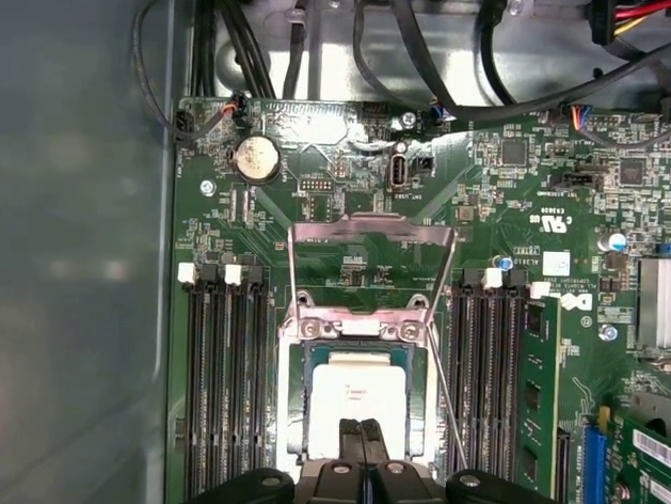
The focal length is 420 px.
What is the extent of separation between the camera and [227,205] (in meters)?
0.202

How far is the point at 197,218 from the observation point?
202 mm

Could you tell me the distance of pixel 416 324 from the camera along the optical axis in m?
0.196

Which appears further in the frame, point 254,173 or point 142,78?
point 254,173

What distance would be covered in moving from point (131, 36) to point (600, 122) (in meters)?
0.213

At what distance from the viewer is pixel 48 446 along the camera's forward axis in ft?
0.391

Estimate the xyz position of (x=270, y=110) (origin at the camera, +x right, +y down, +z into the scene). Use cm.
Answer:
(-3.1, -6.8, 20.3)

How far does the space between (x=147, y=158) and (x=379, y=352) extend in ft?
0.438

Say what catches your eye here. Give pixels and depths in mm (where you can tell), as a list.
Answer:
- cpu cover (372,224)
- coin battery (255,158): 197 mm
- thin locking lever (444,388): 196 mm

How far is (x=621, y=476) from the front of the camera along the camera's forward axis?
18.1 centimetres

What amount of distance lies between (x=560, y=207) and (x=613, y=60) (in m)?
0.087

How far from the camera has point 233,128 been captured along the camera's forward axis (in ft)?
0.665

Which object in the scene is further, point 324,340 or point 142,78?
point 324,340

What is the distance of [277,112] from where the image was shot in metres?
0.203

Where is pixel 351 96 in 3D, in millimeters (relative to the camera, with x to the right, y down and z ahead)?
(8, -80, 217)

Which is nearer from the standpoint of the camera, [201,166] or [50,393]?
[50,393]

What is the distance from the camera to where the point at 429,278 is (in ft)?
0.662

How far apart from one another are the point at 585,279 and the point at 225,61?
211 mm
